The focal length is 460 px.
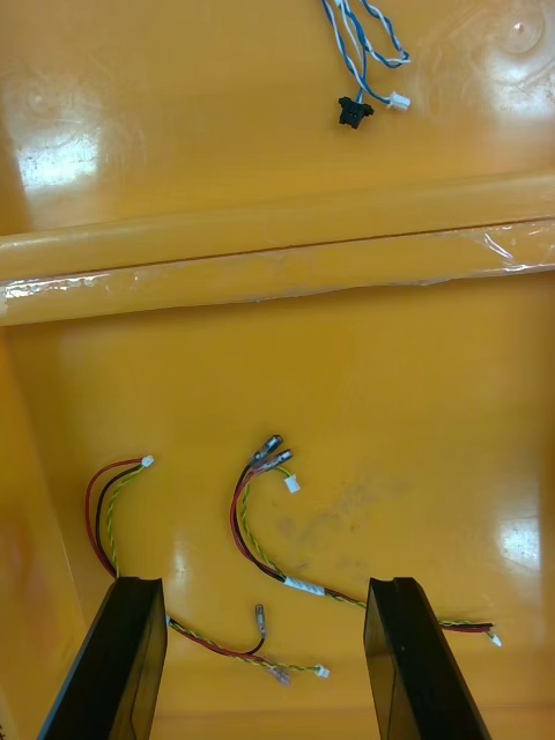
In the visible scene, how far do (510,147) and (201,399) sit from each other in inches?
7.26

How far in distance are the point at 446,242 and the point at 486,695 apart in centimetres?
28.4

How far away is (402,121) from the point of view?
198 mm

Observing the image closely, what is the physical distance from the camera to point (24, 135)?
0.684 ft

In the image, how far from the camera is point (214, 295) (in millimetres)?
158

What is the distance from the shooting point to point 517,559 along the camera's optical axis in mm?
250

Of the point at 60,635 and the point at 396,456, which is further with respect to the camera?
the point at 60,635

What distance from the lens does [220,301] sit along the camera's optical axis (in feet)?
0.522

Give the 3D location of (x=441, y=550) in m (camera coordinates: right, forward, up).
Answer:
(0.096, 0.251, -0.101)

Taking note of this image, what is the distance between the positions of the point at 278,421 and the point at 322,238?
0.111m

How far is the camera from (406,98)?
0.194m

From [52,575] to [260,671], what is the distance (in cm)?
13.9

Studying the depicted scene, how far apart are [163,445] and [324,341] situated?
10.1cm

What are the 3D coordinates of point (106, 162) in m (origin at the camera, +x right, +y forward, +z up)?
(-0.074, 0.210, 0.096)

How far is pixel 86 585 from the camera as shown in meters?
0.272

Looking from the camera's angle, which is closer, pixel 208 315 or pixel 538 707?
pixel 208 315

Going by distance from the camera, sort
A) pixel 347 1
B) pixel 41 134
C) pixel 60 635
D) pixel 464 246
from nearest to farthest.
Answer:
pixel 464 246, pixel 347 1, pixel 41 134, pixel 60 635

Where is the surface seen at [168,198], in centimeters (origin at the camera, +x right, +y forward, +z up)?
(-4.6, 21.2, 8.0)

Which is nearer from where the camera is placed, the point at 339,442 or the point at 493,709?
the point at 339,442

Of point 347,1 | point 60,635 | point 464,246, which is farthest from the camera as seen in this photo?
point 60,635

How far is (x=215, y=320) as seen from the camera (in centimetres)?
22.5

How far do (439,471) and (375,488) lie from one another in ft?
0.114

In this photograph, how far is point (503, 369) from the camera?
223mm
